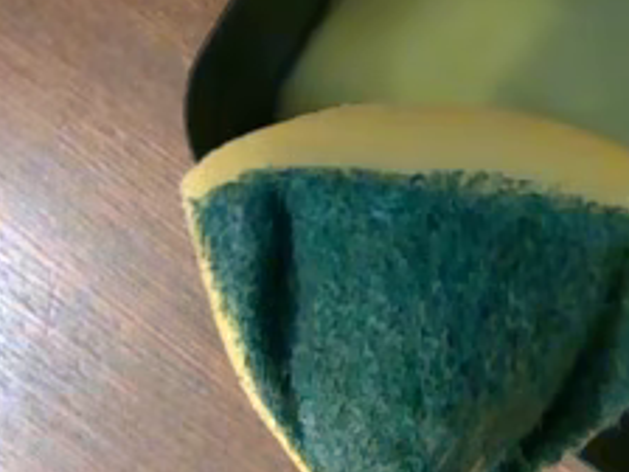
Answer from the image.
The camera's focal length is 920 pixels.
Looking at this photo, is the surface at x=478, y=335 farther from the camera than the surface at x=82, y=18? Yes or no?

no

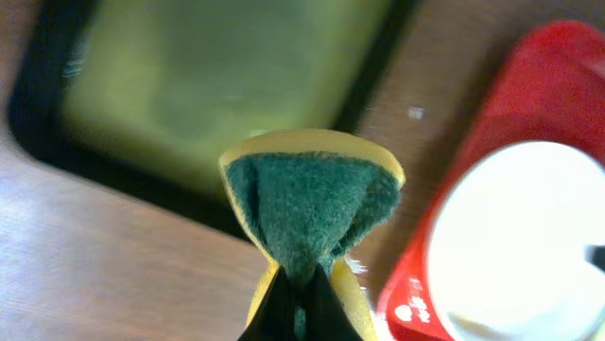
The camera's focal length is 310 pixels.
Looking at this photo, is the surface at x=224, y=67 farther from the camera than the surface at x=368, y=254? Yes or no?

no

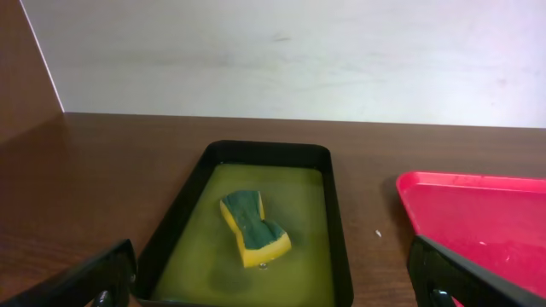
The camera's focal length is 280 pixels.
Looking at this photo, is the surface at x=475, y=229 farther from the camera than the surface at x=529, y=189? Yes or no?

no

